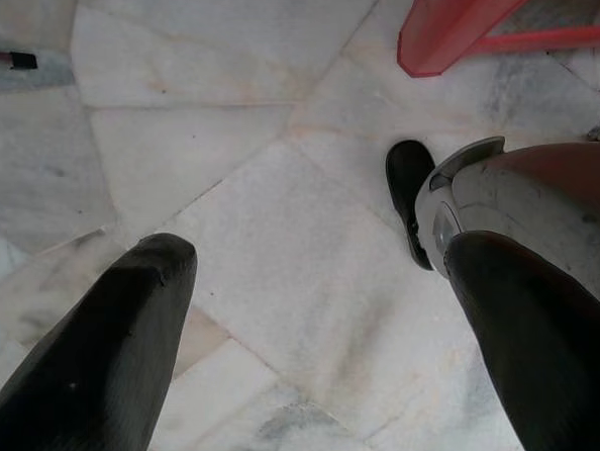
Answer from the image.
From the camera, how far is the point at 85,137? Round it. 65 cm
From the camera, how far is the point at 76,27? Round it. 62 cm
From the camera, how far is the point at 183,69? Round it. 61 cm
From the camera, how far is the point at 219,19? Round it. 59 cm
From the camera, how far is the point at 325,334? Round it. 67 cm
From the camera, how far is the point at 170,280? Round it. 8 cm
